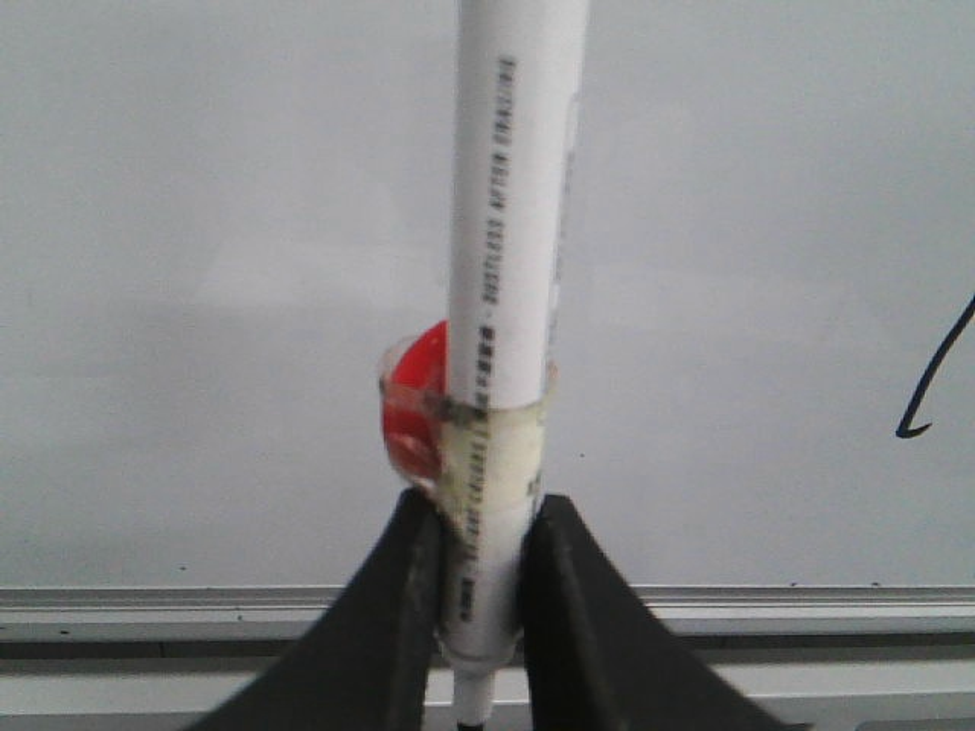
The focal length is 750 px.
how long the small red-orange mount is? 21mm, roughly.
Find the distance between the white marker pen located at [520, 54] and the small red-orange mount located at [412, 425]. Estimated: 52mm.
